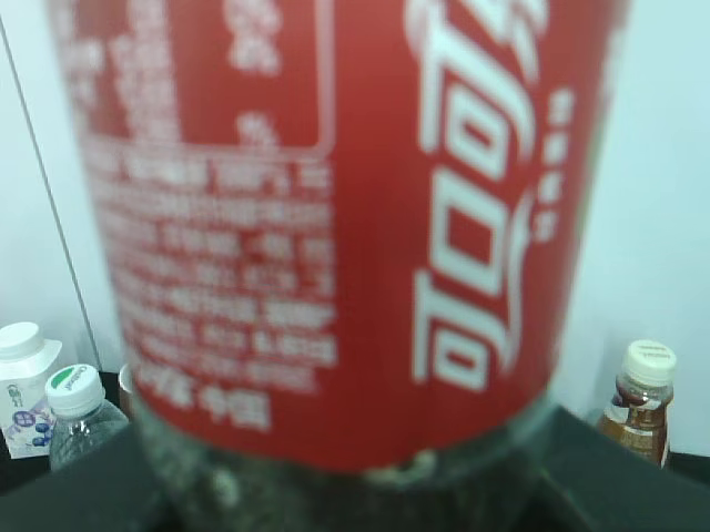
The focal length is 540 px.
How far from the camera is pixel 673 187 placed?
0.417m

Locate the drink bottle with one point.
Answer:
(333, 222)

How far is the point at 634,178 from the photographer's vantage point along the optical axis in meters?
0.418

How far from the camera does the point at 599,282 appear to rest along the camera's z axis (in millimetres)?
460

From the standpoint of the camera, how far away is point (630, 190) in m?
0.423

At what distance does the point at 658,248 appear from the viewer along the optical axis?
439 millimetres

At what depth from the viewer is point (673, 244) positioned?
43.6 centimetres

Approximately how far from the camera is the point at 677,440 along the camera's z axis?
51.7 centimetres
